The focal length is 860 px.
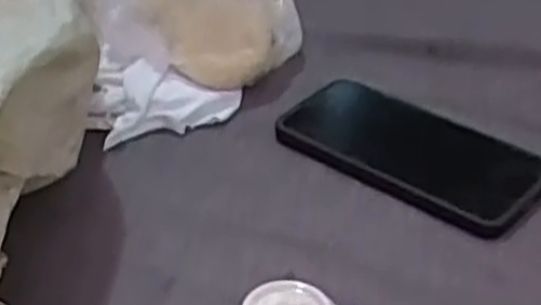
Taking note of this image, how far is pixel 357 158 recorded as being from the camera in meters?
0.543

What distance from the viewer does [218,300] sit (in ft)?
1.490

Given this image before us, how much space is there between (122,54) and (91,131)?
0.225ft

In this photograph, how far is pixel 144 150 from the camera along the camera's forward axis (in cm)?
57.5

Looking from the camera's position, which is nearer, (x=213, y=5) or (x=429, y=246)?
(x=429, y=246)

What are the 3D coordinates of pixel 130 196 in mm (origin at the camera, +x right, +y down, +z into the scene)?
(-87, 27, 524)

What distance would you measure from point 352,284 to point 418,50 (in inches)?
10.70

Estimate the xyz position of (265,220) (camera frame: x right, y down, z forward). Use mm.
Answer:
(-3, 40, 503)

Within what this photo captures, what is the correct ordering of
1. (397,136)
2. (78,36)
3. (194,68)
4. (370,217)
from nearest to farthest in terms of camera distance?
1. (78,36)
2. (370,217)
3. (397,136)
4. (194,68)

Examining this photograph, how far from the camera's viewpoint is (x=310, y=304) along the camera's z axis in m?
0.420

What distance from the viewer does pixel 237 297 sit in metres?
0.453

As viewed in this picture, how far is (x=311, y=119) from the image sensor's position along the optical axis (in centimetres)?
57.0

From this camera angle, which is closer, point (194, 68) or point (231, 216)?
point (231, 216)

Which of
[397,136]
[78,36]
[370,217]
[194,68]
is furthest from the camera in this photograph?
[194,68]

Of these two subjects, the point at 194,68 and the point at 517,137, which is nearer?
the point at 517,137

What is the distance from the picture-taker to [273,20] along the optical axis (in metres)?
0.650

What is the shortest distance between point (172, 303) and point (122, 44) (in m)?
0.241

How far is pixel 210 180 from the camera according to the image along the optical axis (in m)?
0.539

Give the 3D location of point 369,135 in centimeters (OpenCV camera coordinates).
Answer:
(6.3, -1.0, 55.4)

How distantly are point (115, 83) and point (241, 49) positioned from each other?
0.093 meters

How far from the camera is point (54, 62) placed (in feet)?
1.423

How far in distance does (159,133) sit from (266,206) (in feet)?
0.376

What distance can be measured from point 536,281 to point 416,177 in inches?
4.12
